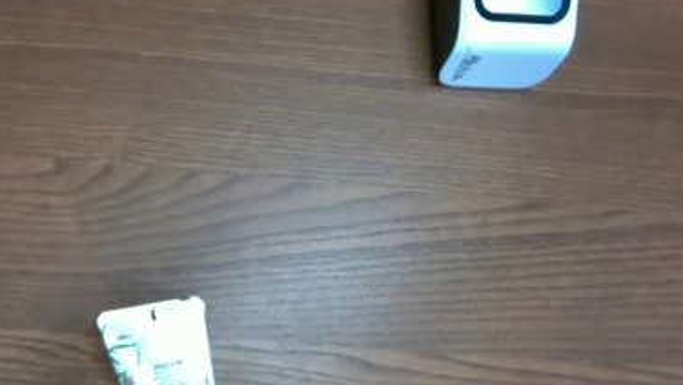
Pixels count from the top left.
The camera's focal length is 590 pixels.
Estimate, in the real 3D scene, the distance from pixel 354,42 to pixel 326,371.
~10.2 inches
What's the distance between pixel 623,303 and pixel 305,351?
~9.9 inches
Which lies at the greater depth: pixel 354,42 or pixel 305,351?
Pixel 354,42
